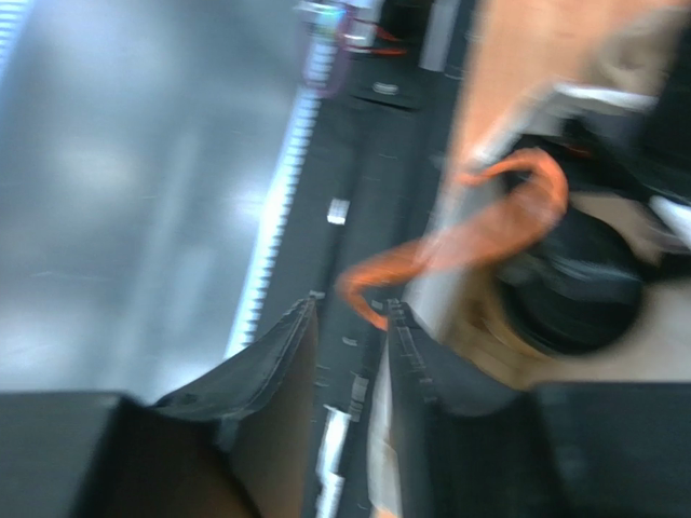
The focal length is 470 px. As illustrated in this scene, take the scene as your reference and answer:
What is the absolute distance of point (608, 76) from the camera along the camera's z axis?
44.6 cm

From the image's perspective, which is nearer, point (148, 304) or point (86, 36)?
point (148, 304)

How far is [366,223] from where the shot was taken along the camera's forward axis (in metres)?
0.466

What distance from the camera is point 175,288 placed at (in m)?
0.462

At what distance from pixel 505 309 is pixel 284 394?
8.26 inches

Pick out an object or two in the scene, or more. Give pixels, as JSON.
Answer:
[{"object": "orange handle", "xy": [481, 231]}]

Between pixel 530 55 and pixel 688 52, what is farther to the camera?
pixel 530 55

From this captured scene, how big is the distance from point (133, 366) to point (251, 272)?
144 mm

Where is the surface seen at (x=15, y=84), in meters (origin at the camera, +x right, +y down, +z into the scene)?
(-0.364, -0.193, 0.513)

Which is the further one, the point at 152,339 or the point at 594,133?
the point at 152,339

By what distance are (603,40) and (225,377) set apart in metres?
0.518

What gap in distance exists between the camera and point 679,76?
0.496 feet

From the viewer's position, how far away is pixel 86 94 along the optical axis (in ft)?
1.665

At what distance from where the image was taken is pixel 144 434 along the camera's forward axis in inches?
1.47

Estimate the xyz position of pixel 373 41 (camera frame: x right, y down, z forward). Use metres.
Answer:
(0.030, -0.235, 0.498)

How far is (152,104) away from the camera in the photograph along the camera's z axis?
501 millimetres

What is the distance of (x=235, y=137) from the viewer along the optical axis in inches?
19.19

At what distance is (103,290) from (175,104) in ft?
0.688
